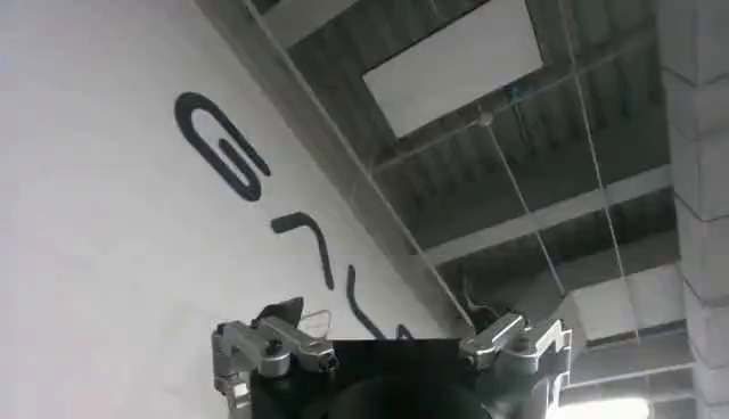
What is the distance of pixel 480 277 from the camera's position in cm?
385.9

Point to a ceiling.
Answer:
(547,171)

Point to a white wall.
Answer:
[114,229]
